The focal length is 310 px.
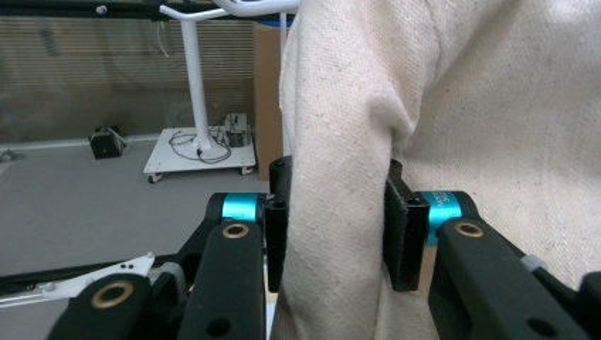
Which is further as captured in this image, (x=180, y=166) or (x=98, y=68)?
(x=98, y=68)

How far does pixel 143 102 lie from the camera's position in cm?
227.3

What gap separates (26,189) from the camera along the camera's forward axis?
5.799 ft

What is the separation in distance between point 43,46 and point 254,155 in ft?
5.038

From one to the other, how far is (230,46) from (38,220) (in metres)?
1.547

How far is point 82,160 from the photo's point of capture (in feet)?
6.783

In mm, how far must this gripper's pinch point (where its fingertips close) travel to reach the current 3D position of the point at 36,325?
1366

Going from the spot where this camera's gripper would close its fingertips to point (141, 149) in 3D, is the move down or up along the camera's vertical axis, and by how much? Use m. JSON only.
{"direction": "up", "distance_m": 0.150}

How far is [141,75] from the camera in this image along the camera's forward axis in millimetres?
2191

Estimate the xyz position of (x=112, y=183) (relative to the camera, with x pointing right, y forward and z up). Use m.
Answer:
(-1.123, 1.832, -0.084)

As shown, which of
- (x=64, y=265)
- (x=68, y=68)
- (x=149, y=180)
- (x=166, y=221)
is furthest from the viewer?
(x=68, y=68)

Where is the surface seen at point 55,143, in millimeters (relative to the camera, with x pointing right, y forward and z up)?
(-1802, 2251, 189)

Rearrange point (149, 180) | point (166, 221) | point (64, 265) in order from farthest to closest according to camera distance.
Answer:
point (149, 180), point (166, 221), point (64, 265)

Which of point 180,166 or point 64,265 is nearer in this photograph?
point 64,265

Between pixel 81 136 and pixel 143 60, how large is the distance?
75.5 centimetres

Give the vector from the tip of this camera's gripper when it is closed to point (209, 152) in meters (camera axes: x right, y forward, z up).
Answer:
(-0.615, 1.929, 0.120)

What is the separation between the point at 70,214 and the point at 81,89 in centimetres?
102.9

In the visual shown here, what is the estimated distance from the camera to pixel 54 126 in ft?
7.229

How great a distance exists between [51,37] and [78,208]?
119.8 centimetres

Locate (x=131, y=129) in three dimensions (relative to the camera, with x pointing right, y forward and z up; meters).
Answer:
(-1.290, 2.335, 0.303)

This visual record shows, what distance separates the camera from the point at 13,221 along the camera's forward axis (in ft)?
5.015

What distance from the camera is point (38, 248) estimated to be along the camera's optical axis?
1.371m

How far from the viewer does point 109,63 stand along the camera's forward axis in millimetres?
2111

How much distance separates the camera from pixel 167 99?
2305mm

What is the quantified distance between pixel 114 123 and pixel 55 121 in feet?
1.221
